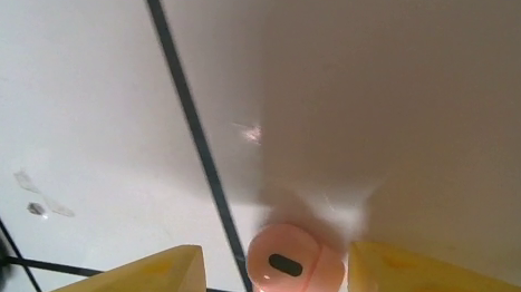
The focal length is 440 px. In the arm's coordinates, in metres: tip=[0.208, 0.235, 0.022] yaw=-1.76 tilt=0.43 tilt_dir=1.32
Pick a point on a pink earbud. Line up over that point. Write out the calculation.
Pink earbud: at (291, 266)
Spot straight below the gripper: (275, 266)
Offset right in the image ≈ 0.003 m
Offset up in the image ≈ 0.000 m
Image right, in the arm's axes = (cos(yaw), sin(yaw)) = (cos(-1.76), sin(-1.76)) = (-0.188, -0.982)
Image up, in the arm's axes = (-sin(yaw), cos(yaw)) = (0.982, -0.188)
Move = offset right × image right + offset up × image up = 0.003 × (-0.188, -0.982) + 0.000 × (0.982, -0.188) = (-0.001, -0.003) m
New position = tip + move = (0.208, 0.235) + (-0.001, -0.003) = (0.207, 0.232) m
Length of the move = √((-0.001)² + (-0.003)²) = 0.003 m
Lined up already (within 0.02 m)? 0.003 < 0.02, so yes
